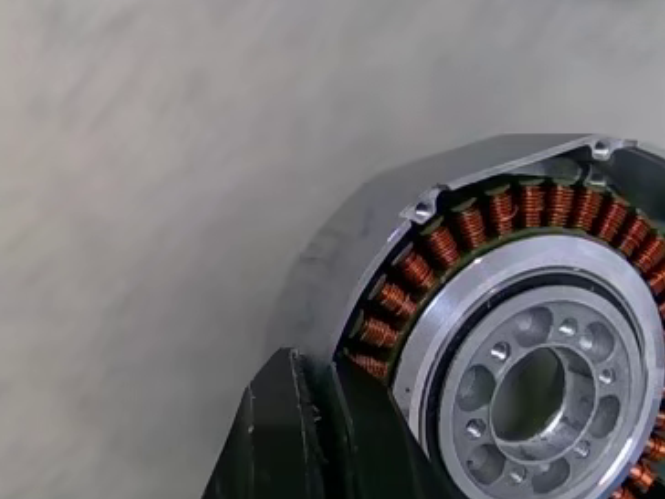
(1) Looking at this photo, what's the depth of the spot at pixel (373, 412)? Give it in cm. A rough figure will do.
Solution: 8 centimeters
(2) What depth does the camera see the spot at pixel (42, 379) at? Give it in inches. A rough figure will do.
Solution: 5 inches
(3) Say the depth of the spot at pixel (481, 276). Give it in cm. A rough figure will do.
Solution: 11 centimeters
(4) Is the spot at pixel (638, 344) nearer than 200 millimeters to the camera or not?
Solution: yes
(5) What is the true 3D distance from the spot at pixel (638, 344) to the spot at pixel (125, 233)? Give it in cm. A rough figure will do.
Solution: 9 centimeters
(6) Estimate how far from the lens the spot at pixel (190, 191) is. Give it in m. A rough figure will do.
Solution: 0.13 meters
